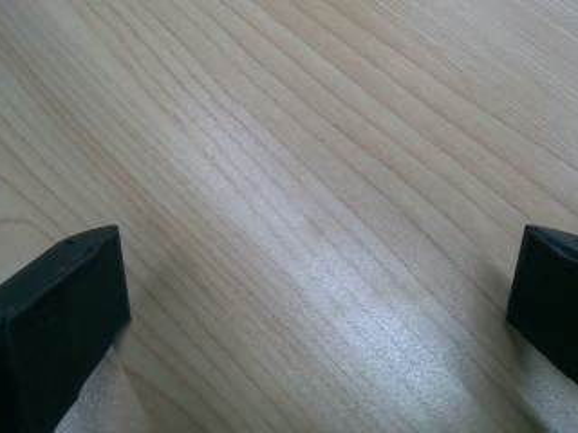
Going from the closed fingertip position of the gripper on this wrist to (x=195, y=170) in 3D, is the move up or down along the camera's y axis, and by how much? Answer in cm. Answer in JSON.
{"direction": "up", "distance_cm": 2.0}

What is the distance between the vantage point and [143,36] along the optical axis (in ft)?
0.46

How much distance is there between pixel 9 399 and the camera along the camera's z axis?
0.05 m

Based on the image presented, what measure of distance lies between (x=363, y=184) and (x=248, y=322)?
0.164ft

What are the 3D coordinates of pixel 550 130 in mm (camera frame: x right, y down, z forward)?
(81, -27, 122)

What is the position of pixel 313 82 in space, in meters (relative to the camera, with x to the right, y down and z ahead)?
(0.008, -0.045, 0.130)

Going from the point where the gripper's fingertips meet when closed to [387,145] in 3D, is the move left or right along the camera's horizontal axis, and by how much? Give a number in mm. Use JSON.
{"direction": "right", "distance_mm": 23}

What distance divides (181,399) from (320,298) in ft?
0.13

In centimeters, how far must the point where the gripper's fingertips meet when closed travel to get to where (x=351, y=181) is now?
2.0

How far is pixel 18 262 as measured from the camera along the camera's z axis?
0.332ft

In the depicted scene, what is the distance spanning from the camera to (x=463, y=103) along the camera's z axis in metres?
0.13

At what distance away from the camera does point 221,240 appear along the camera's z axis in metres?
0.10

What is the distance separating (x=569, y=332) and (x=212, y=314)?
7.4cm

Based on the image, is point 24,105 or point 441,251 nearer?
point 441,251

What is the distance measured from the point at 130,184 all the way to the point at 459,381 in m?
0.10

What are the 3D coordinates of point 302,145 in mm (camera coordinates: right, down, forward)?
(4, -22, 119)

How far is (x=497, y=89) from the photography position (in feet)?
0.42

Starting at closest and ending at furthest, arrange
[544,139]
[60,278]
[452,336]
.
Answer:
[60,278]
[452,336]
[544,139]

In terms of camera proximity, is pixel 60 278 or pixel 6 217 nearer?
pixel 60 278

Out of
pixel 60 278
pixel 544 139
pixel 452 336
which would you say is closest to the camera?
pixel 60 278

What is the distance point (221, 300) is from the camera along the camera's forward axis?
0.322 feet

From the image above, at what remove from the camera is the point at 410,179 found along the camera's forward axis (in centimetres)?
11.4

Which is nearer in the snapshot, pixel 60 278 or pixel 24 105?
pixel 60 278

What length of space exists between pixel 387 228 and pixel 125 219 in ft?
0.24

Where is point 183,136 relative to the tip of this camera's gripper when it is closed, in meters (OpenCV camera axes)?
(-0.039, -0.031, 0.008)

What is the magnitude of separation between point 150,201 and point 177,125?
27mm

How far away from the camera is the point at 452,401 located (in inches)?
3.49
